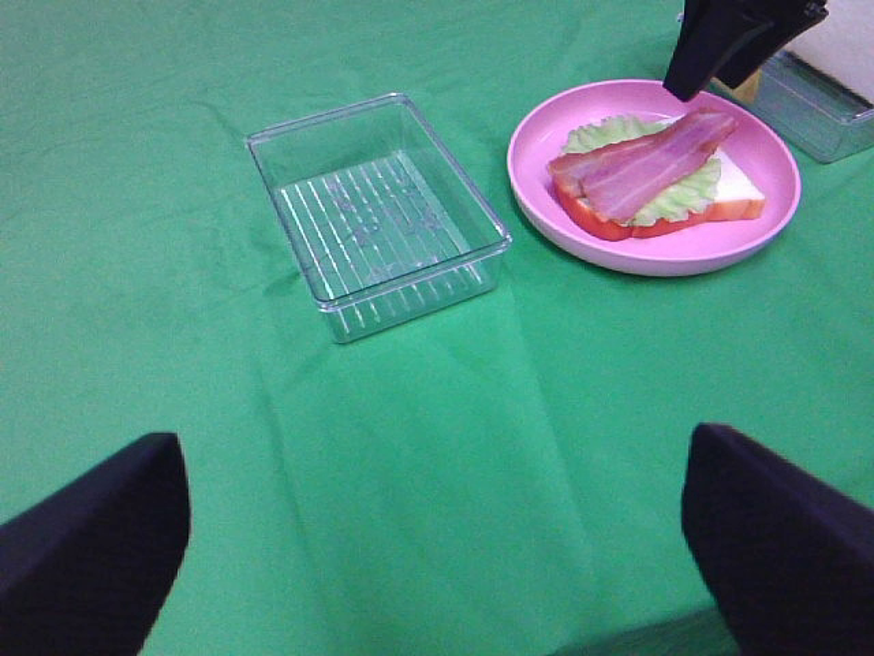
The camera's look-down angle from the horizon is 52°.
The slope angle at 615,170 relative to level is 1°.
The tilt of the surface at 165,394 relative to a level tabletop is 0°.
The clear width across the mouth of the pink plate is 20 centimeters.
